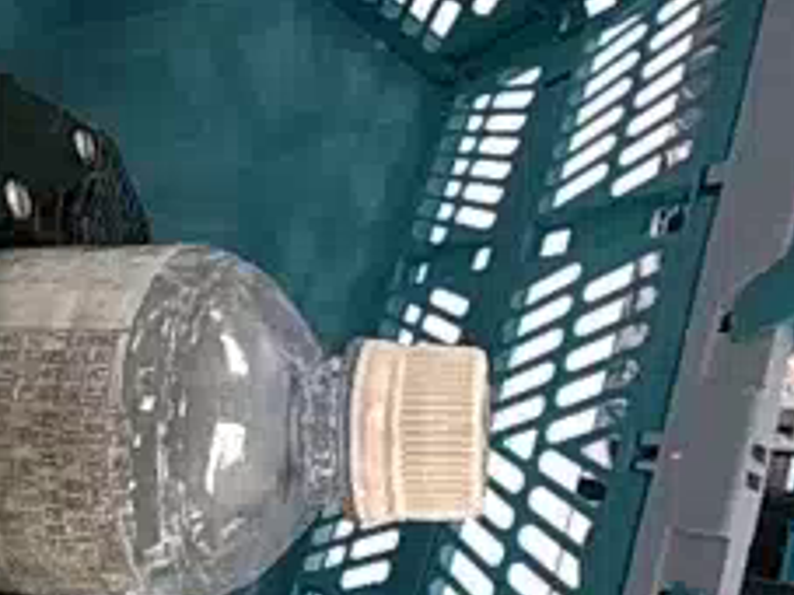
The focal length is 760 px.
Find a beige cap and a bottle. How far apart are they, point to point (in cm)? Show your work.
Beige cap: pixel (421, 432), depth ≈ 13.7 cm
Bottle: pixel (222, 432), depth ≈ 13.4 cm
Difference in the image plane ≈ 3.5 cm
Depth difference = 13.7 - 13.4 = 0.3 cm
Distance = √(difference in the image plane² + depth difference²) = √(3.5² + 0.3²) = 3.5 cm
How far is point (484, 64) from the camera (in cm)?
40.7
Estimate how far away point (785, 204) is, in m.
0.23
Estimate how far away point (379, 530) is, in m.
0.33
